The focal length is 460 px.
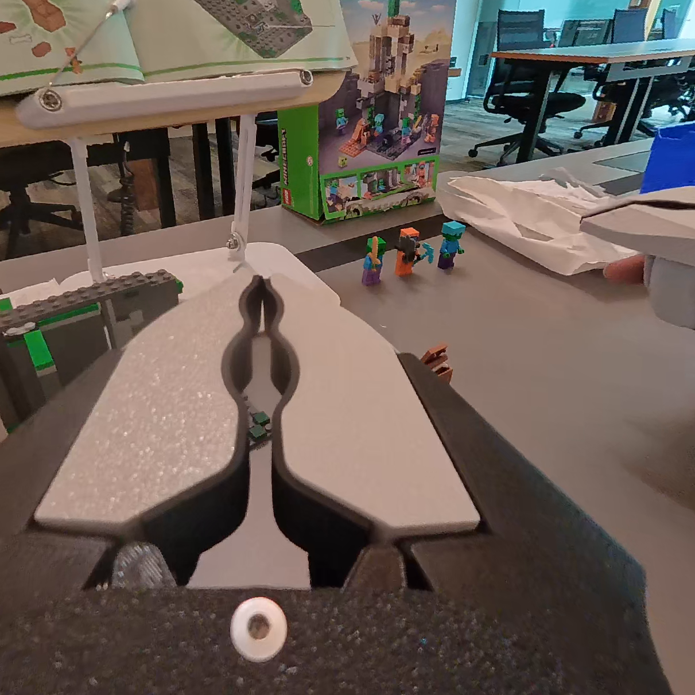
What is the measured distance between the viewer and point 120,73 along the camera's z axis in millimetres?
242

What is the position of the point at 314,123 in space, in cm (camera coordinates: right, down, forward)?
(-4.0, -24.9, 49.0)

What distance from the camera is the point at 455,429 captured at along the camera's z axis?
0.085 meters

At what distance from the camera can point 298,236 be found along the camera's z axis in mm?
519

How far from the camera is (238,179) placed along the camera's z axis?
401mm

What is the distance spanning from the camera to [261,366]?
0.321 meters

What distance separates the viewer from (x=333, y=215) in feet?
1.774

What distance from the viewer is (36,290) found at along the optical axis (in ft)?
1.200

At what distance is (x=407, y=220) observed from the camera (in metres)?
0.577

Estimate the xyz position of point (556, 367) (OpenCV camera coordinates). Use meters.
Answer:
(0.138, 0.009, 0.353)

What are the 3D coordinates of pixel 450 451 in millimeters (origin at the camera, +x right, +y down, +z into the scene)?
(15, 16, 80)

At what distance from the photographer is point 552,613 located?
6.3cm
